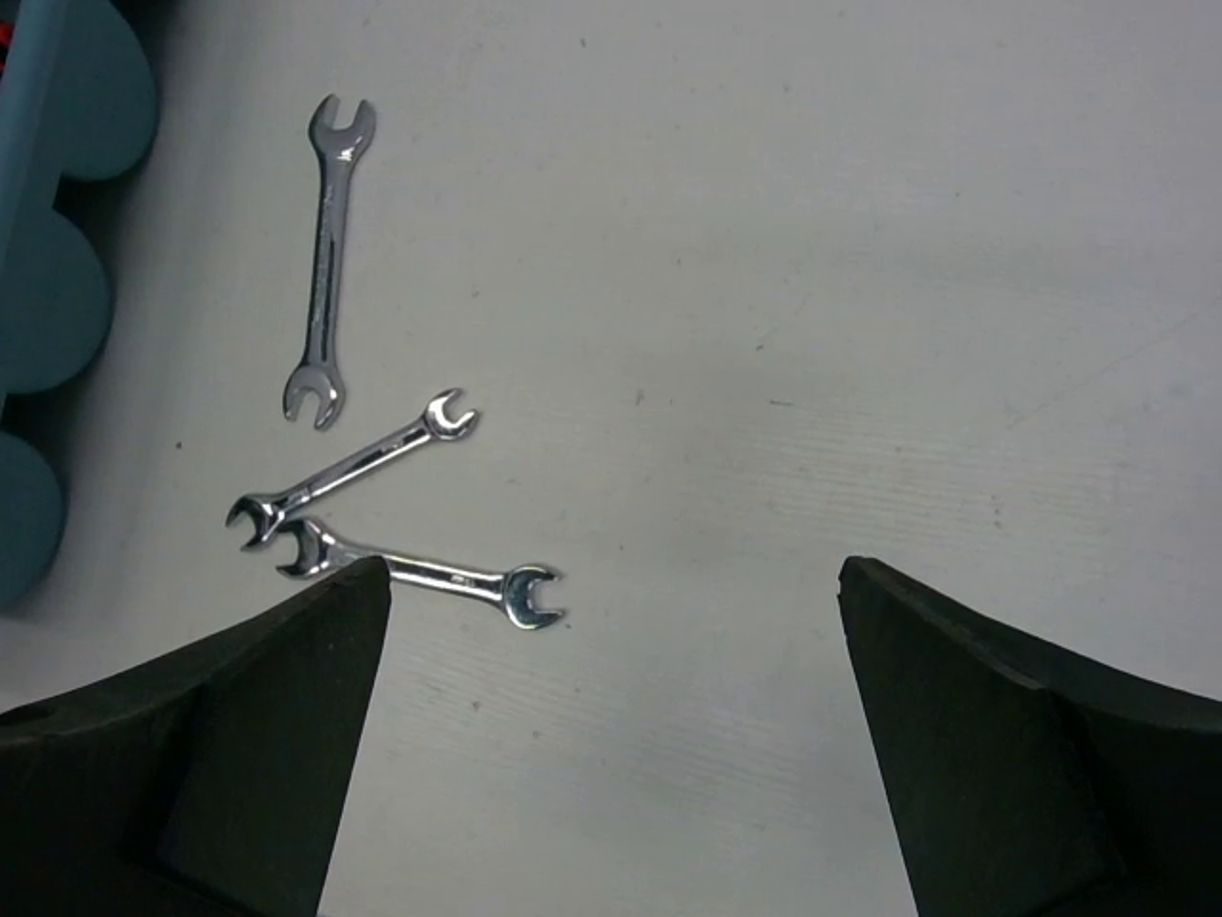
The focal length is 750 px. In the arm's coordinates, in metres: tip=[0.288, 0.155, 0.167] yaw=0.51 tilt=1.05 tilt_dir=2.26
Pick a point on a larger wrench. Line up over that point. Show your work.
Larger wrench: at (325, 553)
Going straight down, the gripper lands at: (737, 589)
Gap right in the picture ≈ -0.203 m
Gap up in the picture ≈ 0.020 m
Picture right, in the arm's axes = (cos(yaw), sin(yaw)) = (cos(0.51), sin(0.51)) = (0.873, 0.488)
Picture up, in the arm's axes = (-sin(yaw), cos(yaw)) = (-0.488, 0.873)
Move = gap right · picture right + gap up · picture up = -0.203 · (0.873, 0.488) + 0.020 · (-0.488, 0.873) = (-0.187, -0.082) m
Goal = tip + move = (0.288, 0.155) + (-0.187, -0.082) = (0.101, 0.073) m
Distance to move = √((-0.187)² + (-0.082)²) = 0.204 m
Lined up to begin with (within 0.02 m)? 0.204 ≥ 0.02, so no
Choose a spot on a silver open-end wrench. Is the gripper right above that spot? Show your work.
Silver open-end wrench: at (264, 511)
Going straight down, the gripper lands at: (737, 589)
Gap right in the picture ≈ -0.240 m
Gap up in the picture ≈ 0.042 m
Picture right, in the arm's axes = (cos(yaw), sin(yaw)) = (cos(0.51), sin(0.51)) = (0.873, 0.488)
Picture up, in the arm's axes = (-sin(yaw), cos(yaw)) = (-0.488, 0.873)
Move = gap right · picture right + gap up · picture up = -0.240 · (0.873, 0.488) + 0.042 · (-0.488, 0.873) = (-0.230, -0.080) m
Goal = tip + move = (0.288, 0.155) + (-0.230, -0.080) = (0.058, 0.075) m
Distance to move = √((-0.230)² + (-0.080)²) = 0.244 m
Lined up (within 0.02 m)? 0.244 ≥ 0.02, so no
